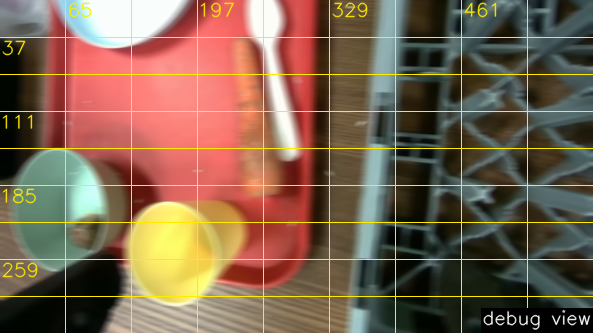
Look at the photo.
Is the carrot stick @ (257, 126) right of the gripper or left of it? Left
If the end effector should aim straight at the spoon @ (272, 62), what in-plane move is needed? 0.6 centimetres to the left, 1.3 centimetres up
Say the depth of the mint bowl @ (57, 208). 37.0 centimetres
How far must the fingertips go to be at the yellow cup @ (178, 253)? 22.4 centimetres
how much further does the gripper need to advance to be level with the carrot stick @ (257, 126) 19.2 centimetres
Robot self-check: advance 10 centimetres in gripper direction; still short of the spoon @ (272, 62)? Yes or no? Yes
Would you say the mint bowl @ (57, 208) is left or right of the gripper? Left
